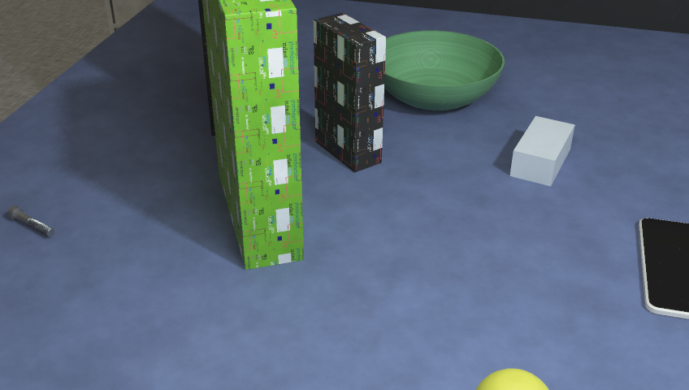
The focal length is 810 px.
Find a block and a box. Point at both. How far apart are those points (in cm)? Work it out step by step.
Block: at (542, 150), depth ≈ 98.6 cm
Box: at (348, 90), depth ≈ 95.9 cm
Offset in the image plane ≈ 24.4 cm
Depth offset = 98.6 − 95.9 = 2.7 cm
Distance = √(offset in the image plane² + depth offset²) = √(24.4² + 2.7²) = 24.5 cm
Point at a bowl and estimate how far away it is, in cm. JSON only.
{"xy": [439, 68], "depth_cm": 122.5}
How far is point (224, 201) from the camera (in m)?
0.957
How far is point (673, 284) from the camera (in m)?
0.824
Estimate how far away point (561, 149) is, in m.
0.988
